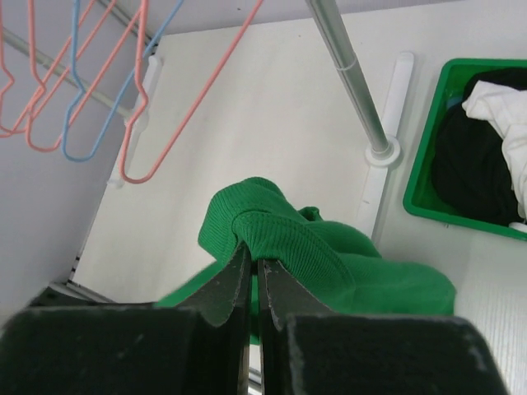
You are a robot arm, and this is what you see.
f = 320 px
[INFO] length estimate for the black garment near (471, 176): 6.2 in
